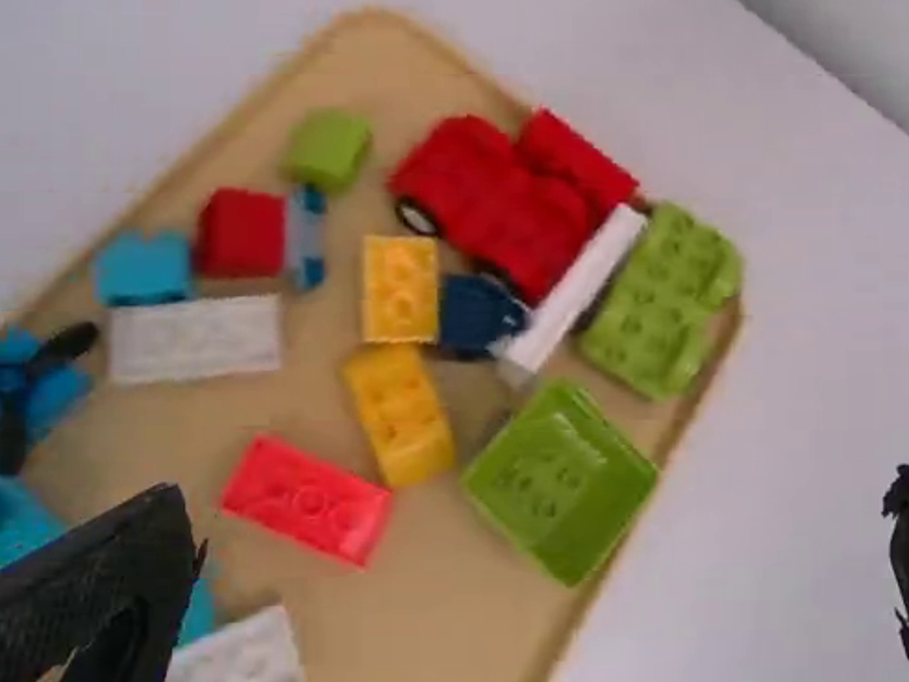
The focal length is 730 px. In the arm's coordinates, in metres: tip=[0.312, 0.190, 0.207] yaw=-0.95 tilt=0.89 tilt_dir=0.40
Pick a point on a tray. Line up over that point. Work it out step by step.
Tray: at (460, 616)
Spot straight below the gripper: (394, 554)
Gap right in the picture ≈ 0.031 m
Gap up in the picture ≈ -0.024 m
Picture right, in the arm's axes = (cos(yaw), sin(yaw)) = (cos(-0.95), sin(-0.95)) = (0.582, -0.813)
Picture up, in the arm's axes = (-sin(yaw), cos(yaw)) = (0.813, 0.582)
Move = gap right · picture right + gap up · picture up = 0.031 · (0.582, -0.813) + (-0.024) · (0.813, 0.582) = (-0.001, -0.039) m
New position = tip + move = (0.312, 0.190) + (-0.001, -0.039) = (0.311, 0.151) m
Length of the move = √((-0.001)² + (-0.039)²) = 0.039 m
Lined up already (within 0.02 m)? 0.039 ≥ 0.02, so no
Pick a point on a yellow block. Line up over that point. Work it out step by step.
Yellow block: at (400, 414)
Spot straight below the gripper: (394, 554)
Gap right in the picture ≈ -0.003 m
Gap up in the picture ≈ 0.056 m
Picture right, in the arm's axes = (cos(yaw), sin(yaw)) = (cos(-0.95), sin(-0.95)) = (0.582, -0.813)
Picture up, in the arm's axes = (-sin(yaw), cos(yaw)) = (0.813, 0.582)
Move = gap right · picture right + gap up · picture up = -0.003 · (0.582, -0.813) + 0.056 · (0.813, 0.582) = (0.044, 0.035) m
New position = tip + move = (0.312, 0.190) + (0.044, 0.035) = (0.356, 0.225) m
Length of the move = √(0.044² + 0.035²) = 0.056 m
Lined up already (within 0.02 m)? 0.056 ≥ 0.02, so no
